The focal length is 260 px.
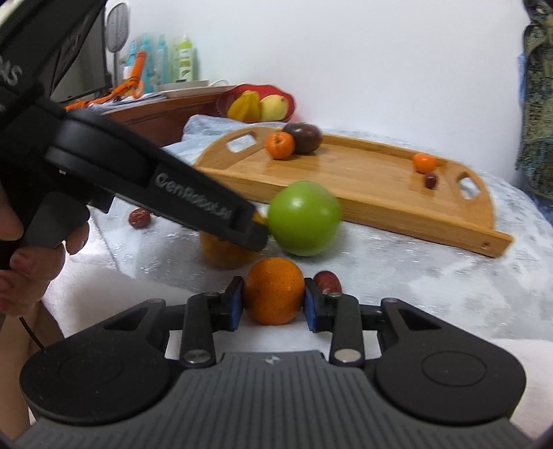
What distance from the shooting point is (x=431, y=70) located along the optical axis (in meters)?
0.529

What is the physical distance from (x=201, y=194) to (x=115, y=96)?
28.45 inches

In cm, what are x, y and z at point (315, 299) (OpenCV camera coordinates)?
(1.7, 3.3, 10.4)

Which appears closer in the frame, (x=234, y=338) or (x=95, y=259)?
(x=234, y=338)

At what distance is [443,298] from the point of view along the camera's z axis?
15.9 cm

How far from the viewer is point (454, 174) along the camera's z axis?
319 mm

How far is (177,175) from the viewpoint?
80mm

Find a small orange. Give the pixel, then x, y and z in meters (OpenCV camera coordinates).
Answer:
(273,291), at (0.000, 0.034, 0.119)

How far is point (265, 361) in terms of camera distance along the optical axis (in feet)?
0.181

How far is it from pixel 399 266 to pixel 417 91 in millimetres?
638

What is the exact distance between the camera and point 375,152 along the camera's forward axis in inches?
16.51

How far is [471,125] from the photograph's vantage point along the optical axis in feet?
1.771

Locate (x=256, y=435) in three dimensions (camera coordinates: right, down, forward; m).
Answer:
(-0.003, 0.038, 0.033)

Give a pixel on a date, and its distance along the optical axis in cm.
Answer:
(328, 281), 13.8 cm

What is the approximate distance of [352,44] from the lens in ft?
1.942

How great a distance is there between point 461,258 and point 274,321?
18.2 centimetres

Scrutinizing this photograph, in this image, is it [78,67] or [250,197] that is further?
[78,67]

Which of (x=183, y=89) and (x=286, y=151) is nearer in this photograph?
(x=286, y=151)

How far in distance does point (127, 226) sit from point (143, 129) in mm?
349
